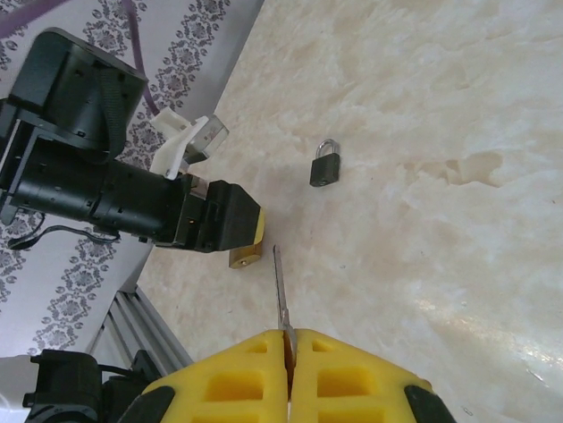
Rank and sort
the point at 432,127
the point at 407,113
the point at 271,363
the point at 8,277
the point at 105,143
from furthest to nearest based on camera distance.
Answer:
the point at 8,277 > the point at 407,113 > the point at 432,127 > the point at 105,143 > the point at 271,363

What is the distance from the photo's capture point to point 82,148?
9.44 inches

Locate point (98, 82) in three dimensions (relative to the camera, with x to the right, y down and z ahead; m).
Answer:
(-0.116, -0.082, 0.222)

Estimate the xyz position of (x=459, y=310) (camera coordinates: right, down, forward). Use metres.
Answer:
(0.115, 0.064, 0.225)

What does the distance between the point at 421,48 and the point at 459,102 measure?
0.087 m

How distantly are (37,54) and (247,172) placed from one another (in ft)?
0.982

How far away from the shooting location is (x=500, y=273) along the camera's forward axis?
21.5 cm

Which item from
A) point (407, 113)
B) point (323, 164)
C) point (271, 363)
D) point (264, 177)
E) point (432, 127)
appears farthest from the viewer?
point (264, 177)

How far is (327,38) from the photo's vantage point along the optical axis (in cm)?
46.7

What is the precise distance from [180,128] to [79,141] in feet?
0.371

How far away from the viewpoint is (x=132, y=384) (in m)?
0.416

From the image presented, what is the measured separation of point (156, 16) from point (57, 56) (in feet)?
1.750

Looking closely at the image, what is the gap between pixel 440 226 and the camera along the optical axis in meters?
0.255

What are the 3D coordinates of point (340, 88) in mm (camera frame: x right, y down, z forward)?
(68, -142, 404)

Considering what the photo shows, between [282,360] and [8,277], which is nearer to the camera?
[282,360]

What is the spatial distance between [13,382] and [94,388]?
2.85 inches

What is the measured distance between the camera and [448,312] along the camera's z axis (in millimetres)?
229

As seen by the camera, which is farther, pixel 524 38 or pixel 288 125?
pixel 288 125

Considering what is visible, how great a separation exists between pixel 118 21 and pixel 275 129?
0.394m

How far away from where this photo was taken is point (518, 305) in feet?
0.662

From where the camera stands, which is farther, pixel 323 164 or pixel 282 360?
pixel 323 164

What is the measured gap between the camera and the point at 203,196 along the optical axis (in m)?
0.303

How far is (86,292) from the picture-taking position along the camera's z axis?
26.24 inches
